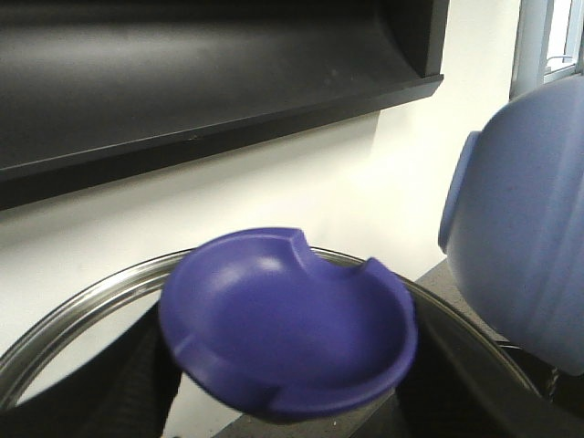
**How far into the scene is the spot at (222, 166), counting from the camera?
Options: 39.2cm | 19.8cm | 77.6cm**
39.2cm

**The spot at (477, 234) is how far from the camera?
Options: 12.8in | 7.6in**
7.6in

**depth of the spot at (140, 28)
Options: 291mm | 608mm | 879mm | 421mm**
291mm

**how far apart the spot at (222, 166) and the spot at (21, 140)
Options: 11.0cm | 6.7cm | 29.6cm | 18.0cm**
18.0cm

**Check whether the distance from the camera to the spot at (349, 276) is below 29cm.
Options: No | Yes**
Yes

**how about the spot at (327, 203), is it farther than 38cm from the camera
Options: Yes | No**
Yes

